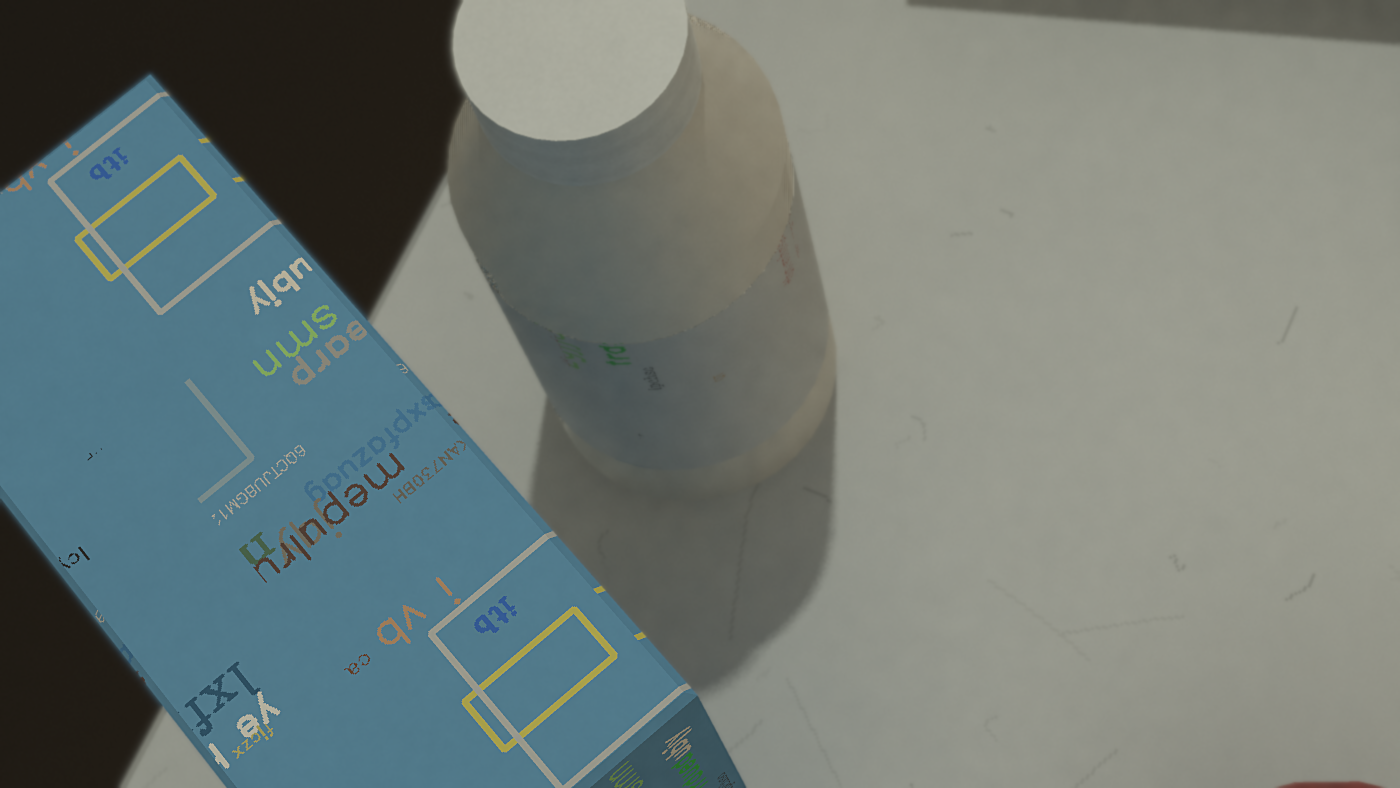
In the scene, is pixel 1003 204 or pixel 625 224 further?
pixel 1003 204

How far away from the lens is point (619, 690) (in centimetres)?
23.9

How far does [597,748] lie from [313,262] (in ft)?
0.183

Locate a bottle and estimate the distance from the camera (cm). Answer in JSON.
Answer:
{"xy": [643, 237], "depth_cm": 35.7}

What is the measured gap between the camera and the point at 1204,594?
0.420 m

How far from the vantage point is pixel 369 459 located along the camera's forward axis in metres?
0.251

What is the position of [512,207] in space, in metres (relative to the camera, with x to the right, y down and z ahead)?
(-0.025, -0.025, 0.358)

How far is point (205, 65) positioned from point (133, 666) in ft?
1.802

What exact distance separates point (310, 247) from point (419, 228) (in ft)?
1.408

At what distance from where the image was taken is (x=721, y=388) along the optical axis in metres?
0.397

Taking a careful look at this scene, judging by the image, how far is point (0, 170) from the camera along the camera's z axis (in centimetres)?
69.7

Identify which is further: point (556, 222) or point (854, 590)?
point (854, 590)

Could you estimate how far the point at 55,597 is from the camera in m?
0.809

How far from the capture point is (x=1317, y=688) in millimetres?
412

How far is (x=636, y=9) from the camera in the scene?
1.120 feet

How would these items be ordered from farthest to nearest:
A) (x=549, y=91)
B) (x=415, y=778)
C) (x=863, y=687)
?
(x=863, y=687), (x=549, y=91), (x=415, y=778)

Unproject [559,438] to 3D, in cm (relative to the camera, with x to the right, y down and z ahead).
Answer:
(-2.3, 0.7, 44.4)

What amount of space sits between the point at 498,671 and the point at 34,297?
0.198ft
